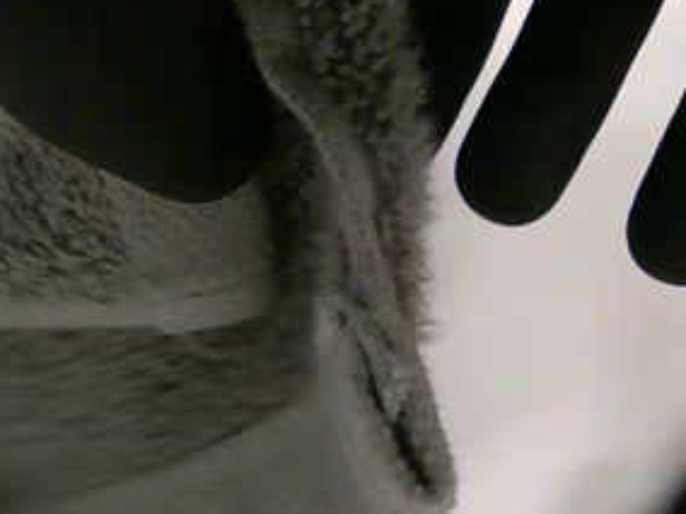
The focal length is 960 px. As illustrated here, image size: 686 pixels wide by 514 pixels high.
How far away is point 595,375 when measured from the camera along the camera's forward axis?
0.297 meters

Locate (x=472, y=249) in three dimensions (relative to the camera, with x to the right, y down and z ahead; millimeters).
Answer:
(38, -2, 280)

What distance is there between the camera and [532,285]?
29.1 centimetres

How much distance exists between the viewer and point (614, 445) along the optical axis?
0.969ft

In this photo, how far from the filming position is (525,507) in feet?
0.888

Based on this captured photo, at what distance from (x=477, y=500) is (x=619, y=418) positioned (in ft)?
0.214

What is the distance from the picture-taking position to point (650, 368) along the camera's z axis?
31.2cm

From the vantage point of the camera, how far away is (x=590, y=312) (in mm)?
301

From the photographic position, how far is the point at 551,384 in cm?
28.7

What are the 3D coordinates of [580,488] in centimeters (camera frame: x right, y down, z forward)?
(7.2, 7.0, 28.4)

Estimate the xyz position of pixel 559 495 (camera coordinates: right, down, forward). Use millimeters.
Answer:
(64, 71, 278)

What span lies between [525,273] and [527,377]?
32 mm

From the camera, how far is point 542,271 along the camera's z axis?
294mm

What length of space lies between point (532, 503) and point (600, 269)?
8.2cm

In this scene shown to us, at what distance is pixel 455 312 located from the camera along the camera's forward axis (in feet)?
0.893
